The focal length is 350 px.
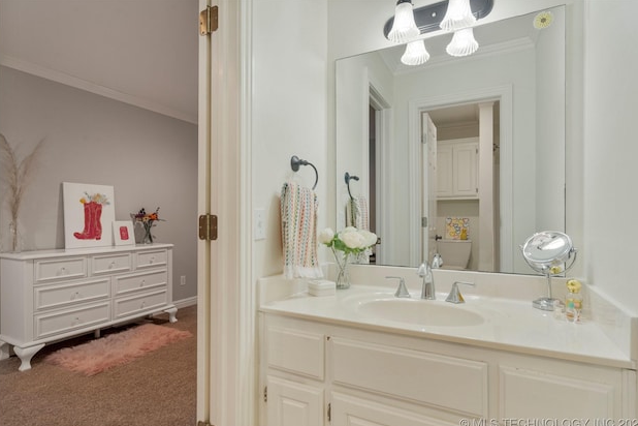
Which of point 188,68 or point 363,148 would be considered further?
point 188,68

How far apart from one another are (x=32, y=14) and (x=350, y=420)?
3.03 m

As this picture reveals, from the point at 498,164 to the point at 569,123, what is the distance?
0.30m

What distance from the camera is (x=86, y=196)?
10.9 ft

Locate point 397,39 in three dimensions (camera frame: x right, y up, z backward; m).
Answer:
(0.39, 0.85, -1.71)

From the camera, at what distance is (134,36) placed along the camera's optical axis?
8.37 ft

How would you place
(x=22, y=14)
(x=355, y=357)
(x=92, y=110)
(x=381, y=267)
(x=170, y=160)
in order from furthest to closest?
(x=170, y=160) → (x=92, y=110) → (x=22, y=14) → (x=381, y=267) → (x=355, y=357)

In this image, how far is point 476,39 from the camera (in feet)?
5.21

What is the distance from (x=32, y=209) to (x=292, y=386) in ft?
9.71

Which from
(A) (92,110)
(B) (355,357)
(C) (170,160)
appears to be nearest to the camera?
(B) (355,357)

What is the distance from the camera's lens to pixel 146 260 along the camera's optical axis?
11.5 feet

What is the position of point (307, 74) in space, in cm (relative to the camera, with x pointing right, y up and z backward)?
(-6, 68, -172)

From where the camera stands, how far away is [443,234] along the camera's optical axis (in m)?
1.70

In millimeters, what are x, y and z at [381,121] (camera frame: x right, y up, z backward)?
(332, 486, -1860)

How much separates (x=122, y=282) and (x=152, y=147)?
5.35 feet

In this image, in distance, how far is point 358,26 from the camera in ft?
6.07

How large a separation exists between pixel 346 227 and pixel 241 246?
2.10ft

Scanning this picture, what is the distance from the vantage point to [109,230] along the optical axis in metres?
3.48

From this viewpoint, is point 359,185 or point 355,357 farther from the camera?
point 359,185

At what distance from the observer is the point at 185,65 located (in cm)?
304

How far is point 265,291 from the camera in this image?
138 cm

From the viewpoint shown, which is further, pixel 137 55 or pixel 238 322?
pixel 137 55

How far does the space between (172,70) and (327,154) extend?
207 centimetres
